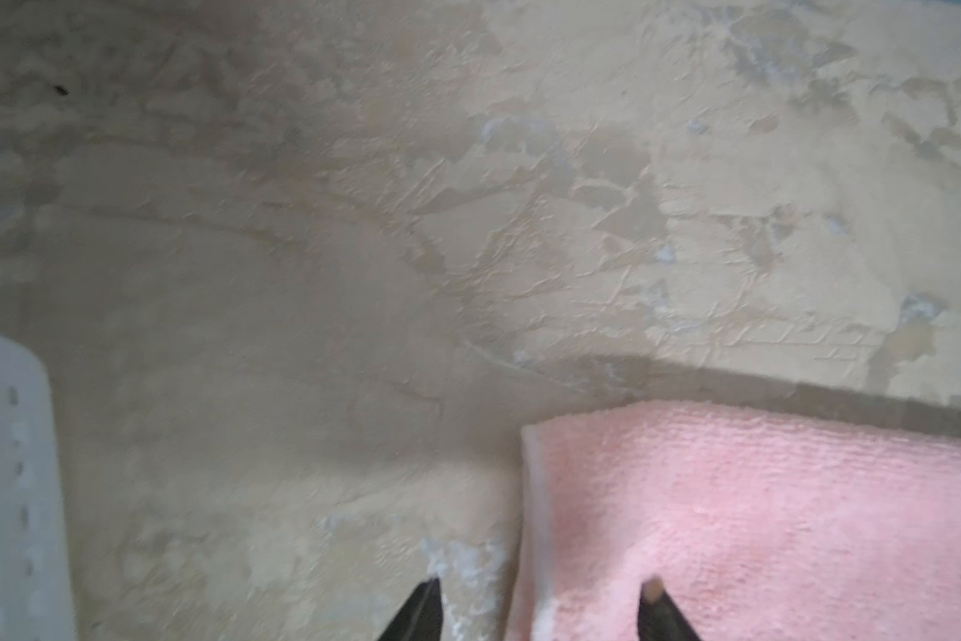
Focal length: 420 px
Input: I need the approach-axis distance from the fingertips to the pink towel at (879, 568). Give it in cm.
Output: Looks like 3.6 centimetres.
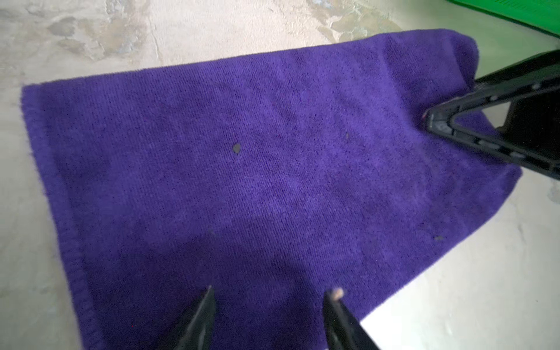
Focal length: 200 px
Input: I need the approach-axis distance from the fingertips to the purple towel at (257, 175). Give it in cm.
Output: Looks like 4.0 centimetres.
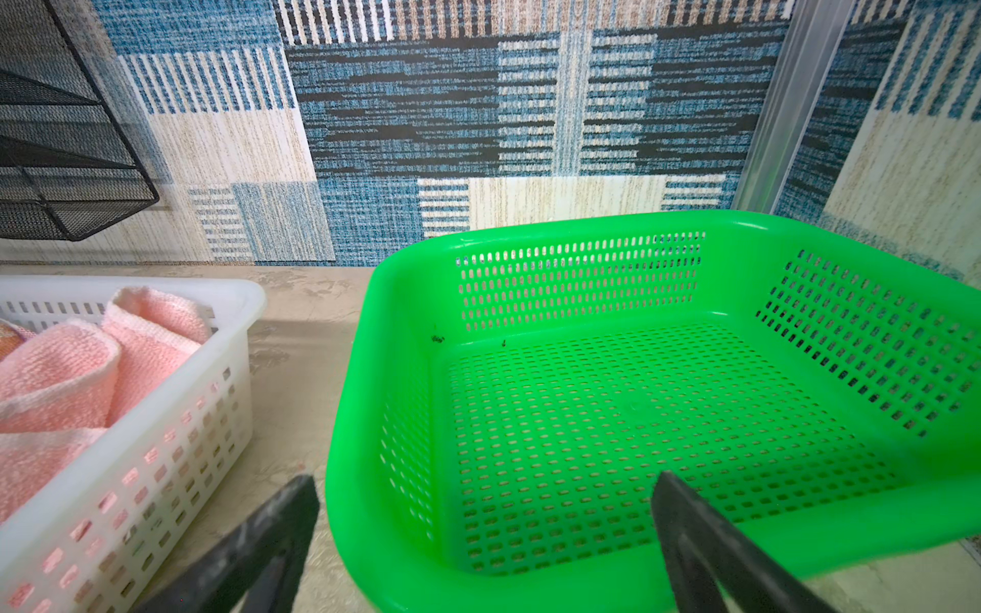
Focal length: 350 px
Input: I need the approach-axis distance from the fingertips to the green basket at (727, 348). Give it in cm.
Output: Looks like 19.8 centimetres.
